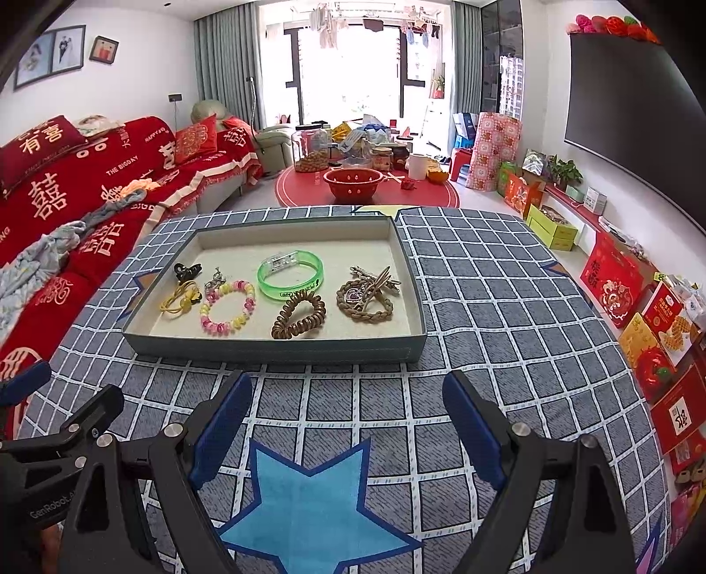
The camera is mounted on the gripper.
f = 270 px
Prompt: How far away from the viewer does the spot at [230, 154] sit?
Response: Approximately 1691 mm.

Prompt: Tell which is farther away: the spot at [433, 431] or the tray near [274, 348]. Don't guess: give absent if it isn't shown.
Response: The tray near [274, 348].

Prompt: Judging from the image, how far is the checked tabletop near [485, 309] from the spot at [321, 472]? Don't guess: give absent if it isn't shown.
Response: Approximately 225 mm.

